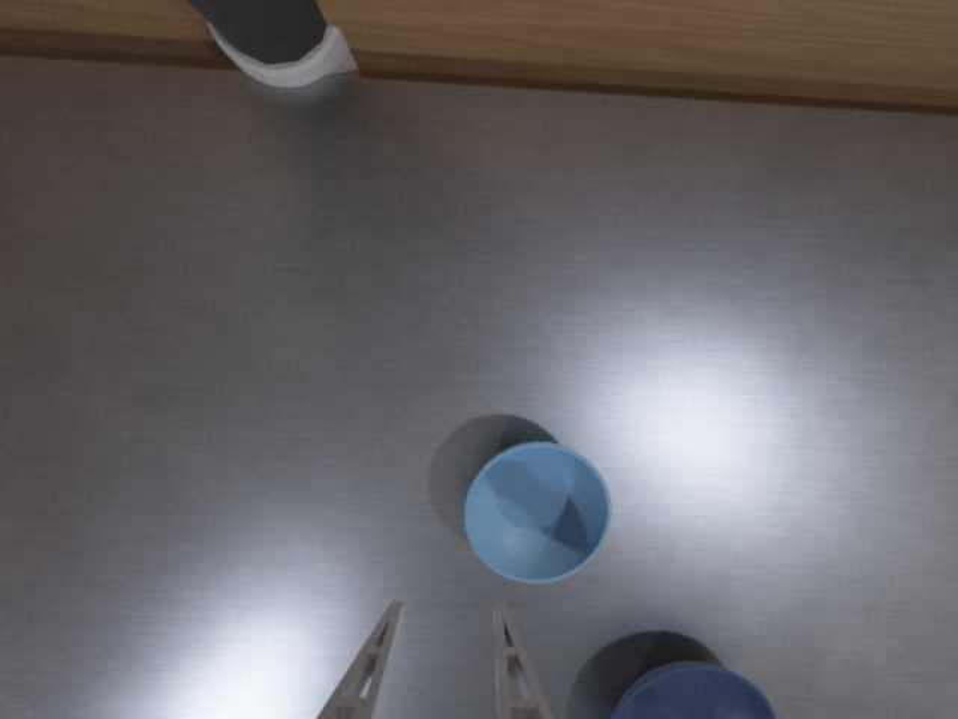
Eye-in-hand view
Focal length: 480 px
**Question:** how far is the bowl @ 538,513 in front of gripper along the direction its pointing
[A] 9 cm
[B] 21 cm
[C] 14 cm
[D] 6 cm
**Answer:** B

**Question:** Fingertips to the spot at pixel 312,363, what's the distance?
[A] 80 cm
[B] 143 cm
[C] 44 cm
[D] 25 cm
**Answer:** D

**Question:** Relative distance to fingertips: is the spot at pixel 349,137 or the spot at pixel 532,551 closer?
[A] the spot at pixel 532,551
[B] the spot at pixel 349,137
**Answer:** A

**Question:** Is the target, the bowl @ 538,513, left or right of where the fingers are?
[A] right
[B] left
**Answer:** A

